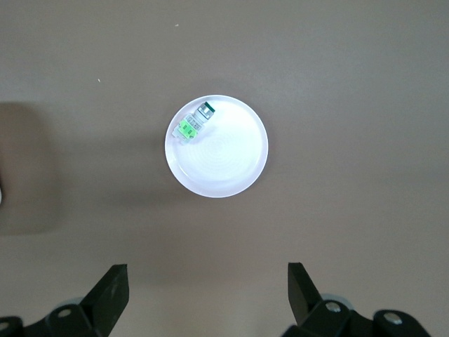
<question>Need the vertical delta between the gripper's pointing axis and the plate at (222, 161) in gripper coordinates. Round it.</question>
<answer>up 0.03 metres</answer>
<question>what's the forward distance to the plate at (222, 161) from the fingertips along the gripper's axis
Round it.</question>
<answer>0.35 metres</answer>
